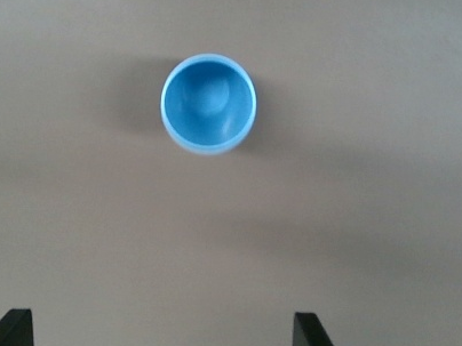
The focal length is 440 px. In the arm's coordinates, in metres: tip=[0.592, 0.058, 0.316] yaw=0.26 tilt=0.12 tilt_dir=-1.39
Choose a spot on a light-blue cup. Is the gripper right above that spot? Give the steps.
Light-blue cup: pixel (209, 96)
Going straight down, the gripper lands at: (185, 148)
Gap right in the image: about 0.026 m
Gap up in the image: about 0.055 m
Image right, in the arm's axes = (cos(yaw), sin(yaw)) = (cos(0.26), sin(0.26)) = (0.966, 0.257)
Image up, in the arm's axes = (-sin(yaw), cos(yaw)) = (-0.257, 0.966)
Move = gap right * image right + gap up * image up = 0.026 * (0.966, 0.257) + 0.055 * (-0.257, 0.966) = (0.011, 0.060) m
Goal = tip + move = (0.592, 0.058) + (0.011, 0.060) = (0.603, 0.118) m
Distance to move = sqrt(0.011^2 + 0.060^2) = 0.061 m
Lined up (within 0.02 m)? 0.061 >= 0.02, so no
